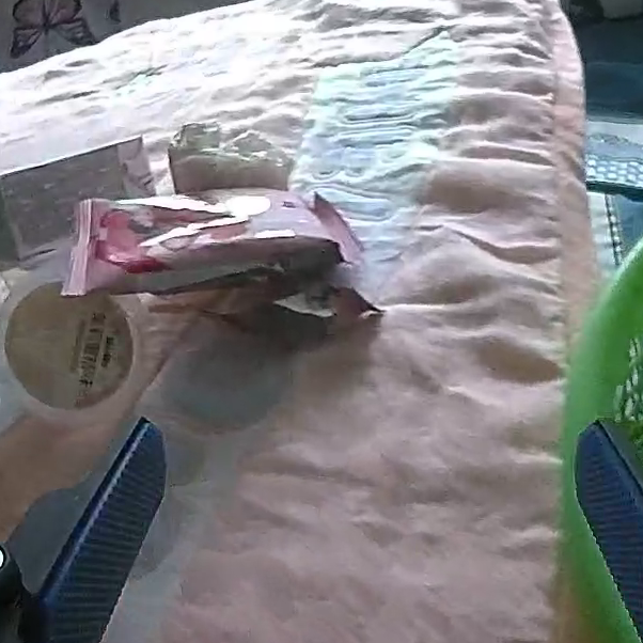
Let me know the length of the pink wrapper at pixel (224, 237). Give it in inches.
Around 4.9 inches
